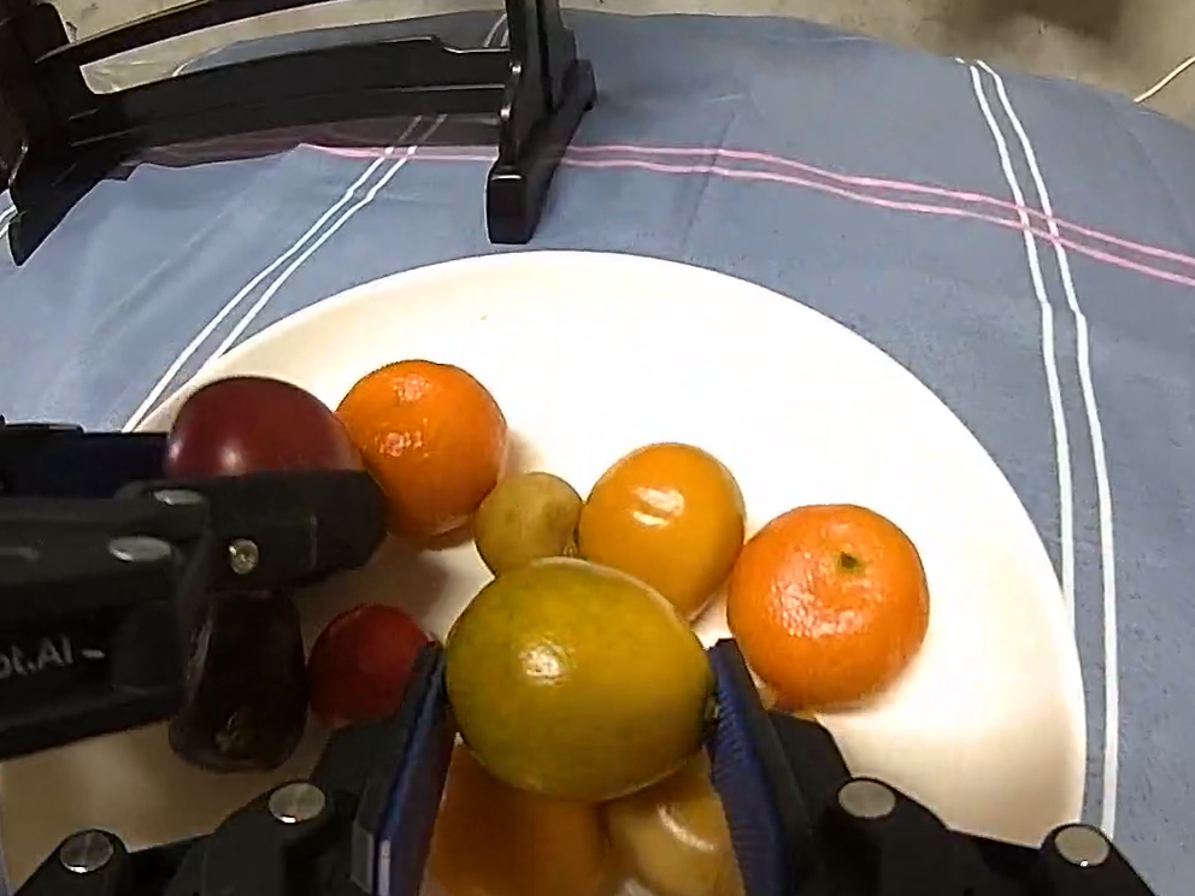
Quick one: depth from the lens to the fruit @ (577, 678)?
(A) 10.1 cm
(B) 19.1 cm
(A) 10.1 cm
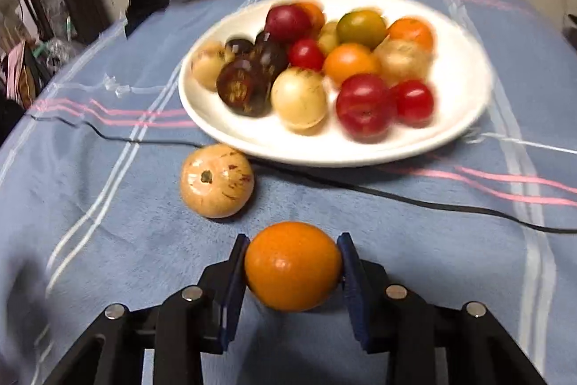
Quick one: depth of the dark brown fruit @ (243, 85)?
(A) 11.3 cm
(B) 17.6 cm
(B) 17.6 cm
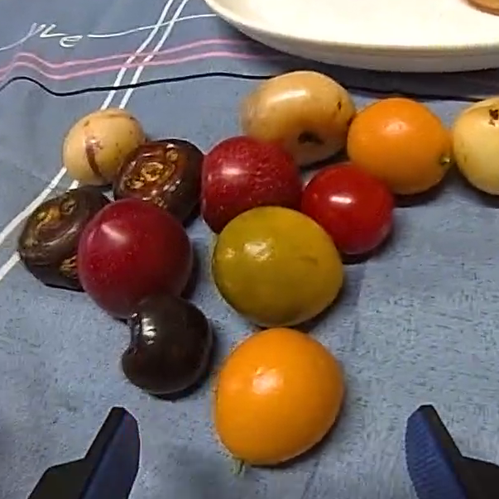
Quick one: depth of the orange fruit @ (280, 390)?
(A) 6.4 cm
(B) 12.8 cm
(B) 12.8 cm
